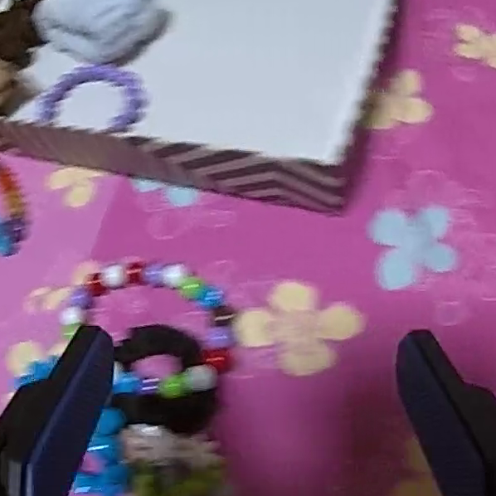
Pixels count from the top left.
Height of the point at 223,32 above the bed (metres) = 0.000
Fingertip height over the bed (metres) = 0.059
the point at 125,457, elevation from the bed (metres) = 0.020
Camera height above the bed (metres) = 0.186
